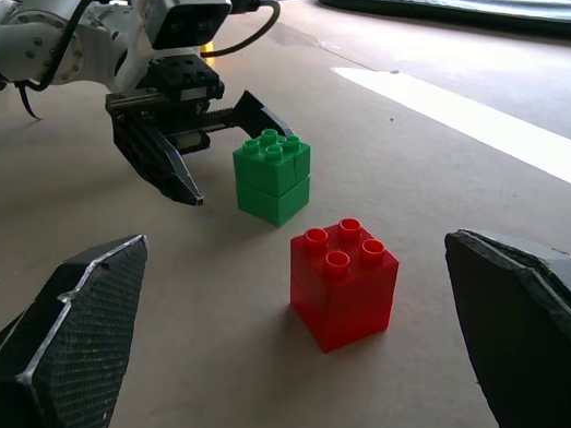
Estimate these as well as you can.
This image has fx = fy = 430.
Prompt: When a scanner sweeps this picture from top to bottom, does it reach the green cube seen at x=271, y=163 earlier than the red cube seen at x=344, y=270?
Response: yes

Prompt: Sliding a ruler held flat across the picture from its bottom edge upward, which of the red cube seen at x=344, y=270 or the green cube seen at x=271, y=163 does the ruler reach first?
Response: the red cube

